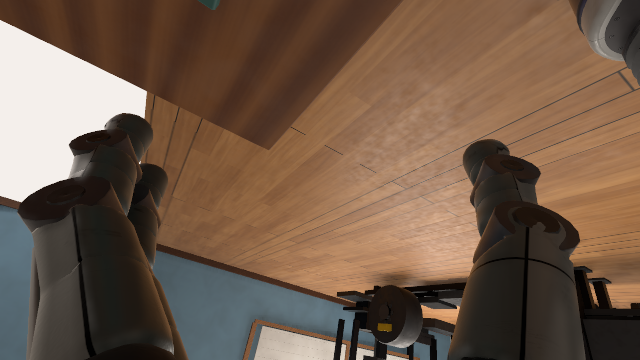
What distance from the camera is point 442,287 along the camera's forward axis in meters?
3.476

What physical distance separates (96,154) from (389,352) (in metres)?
7.419

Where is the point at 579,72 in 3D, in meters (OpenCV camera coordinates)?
(0.925, -0.383, 1.030)

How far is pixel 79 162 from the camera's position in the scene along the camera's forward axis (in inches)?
3.33

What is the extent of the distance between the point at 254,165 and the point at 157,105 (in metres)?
0.676

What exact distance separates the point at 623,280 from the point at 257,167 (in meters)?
3.315

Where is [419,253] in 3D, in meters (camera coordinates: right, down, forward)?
(1.001, 0.740, 2.907)

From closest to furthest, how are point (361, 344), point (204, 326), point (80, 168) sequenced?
point (80, 168) < point (204, 326) < point (361, 344)

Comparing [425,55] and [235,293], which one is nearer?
[425,55]

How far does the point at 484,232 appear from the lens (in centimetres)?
8.7

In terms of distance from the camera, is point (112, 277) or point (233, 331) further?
point (233, 331)

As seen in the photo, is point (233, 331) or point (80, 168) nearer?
point (80, 168)

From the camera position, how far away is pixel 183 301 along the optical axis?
4.685 m

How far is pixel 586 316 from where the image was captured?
2304 mm

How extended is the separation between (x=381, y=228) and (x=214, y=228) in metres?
2.020

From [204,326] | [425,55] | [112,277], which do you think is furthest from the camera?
[204,326]

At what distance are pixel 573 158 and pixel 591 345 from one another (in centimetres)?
173.6

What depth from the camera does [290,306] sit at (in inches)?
219.37

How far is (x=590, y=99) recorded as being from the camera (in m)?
1.112

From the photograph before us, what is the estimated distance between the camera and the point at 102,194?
6.8 centimetres

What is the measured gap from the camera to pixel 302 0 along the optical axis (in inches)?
7.97

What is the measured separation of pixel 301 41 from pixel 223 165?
77.83 inches

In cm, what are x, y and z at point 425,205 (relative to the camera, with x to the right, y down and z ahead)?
(74.9, 18.1, 205.0)
